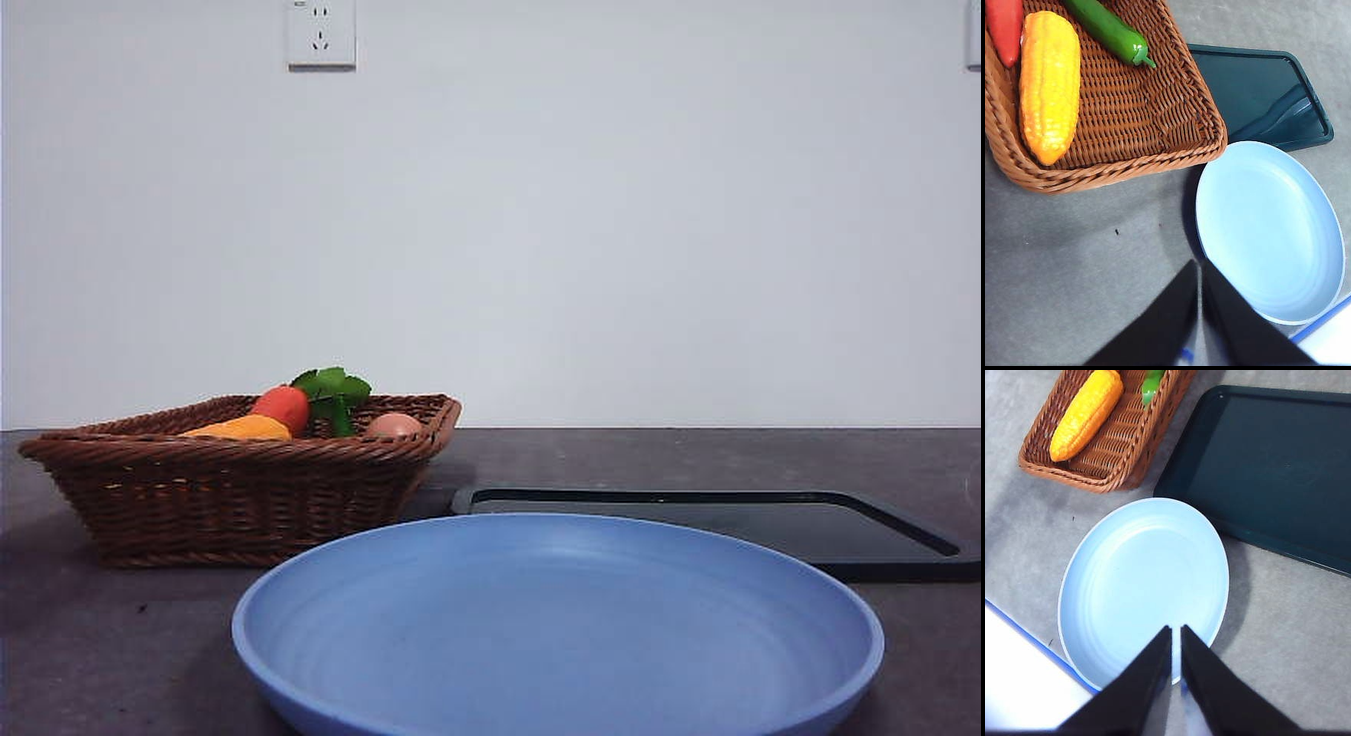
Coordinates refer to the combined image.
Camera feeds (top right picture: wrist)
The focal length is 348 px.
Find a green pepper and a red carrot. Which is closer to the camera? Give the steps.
Green pepper: pixel (1111, 31), depth ≈ 34.7 cm
Red carrot: pixel (1005, 26), depth ≈ 29.1 cm
Compare the depths: 29.1 < 34.7
Closer: red carrot
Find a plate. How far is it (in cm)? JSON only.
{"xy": [1271, 231], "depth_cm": 39.8}
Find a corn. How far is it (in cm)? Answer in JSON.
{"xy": [1049, 83], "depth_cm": 26.6}
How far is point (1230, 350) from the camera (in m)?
0.07
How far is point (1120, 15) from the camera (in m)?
0.40
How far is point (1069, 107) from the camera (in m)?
0.27
